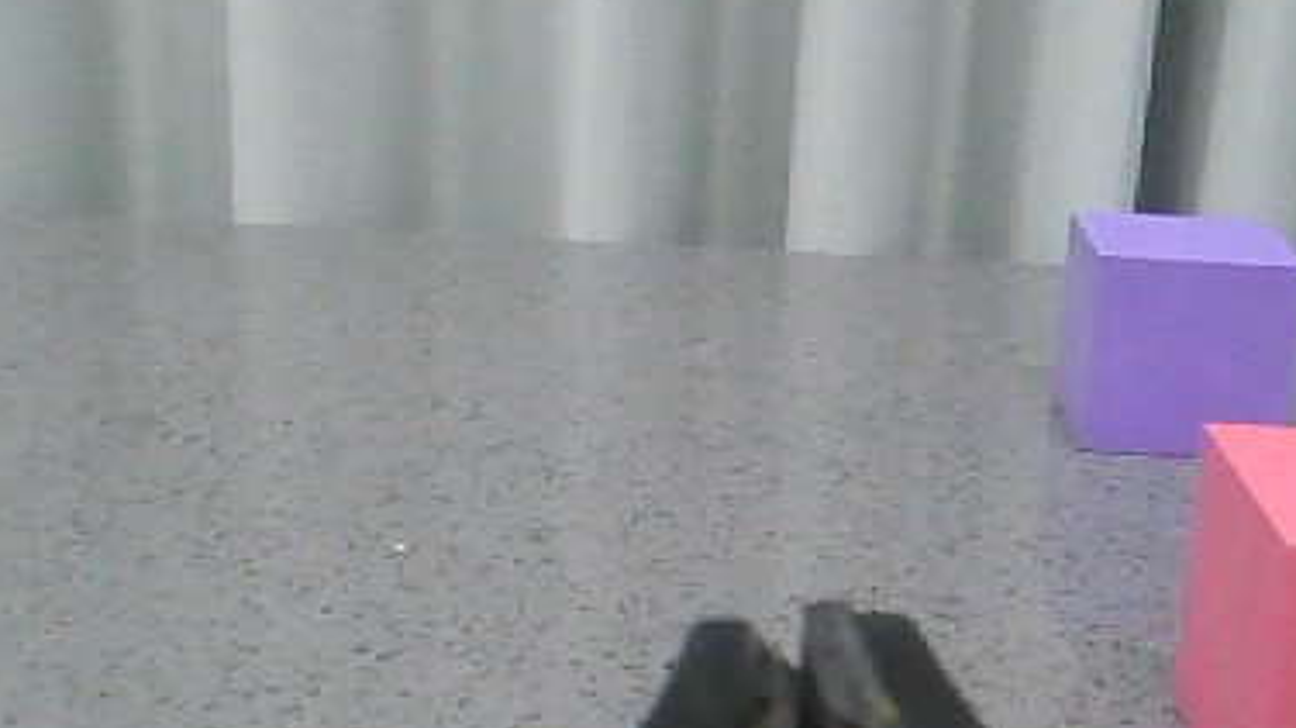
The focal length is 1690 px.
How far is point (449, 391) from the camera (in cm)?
51.8
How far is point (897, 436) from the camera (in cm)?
50.2
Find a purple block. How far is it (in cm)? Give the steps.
Position in the image: (1183, 301)
Edge pixels: (1175, 455), (1190, 217)
Size in the image = √((1190 − 1175)² + (455 − 217)²) = 238 px
Real size ≈ 7.3 cm
Depth = focal length × real size ÷ size in the image = 1690 × 7.3 ÷ 238 = 51.8 cm
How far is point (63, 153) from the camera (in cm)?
72.9
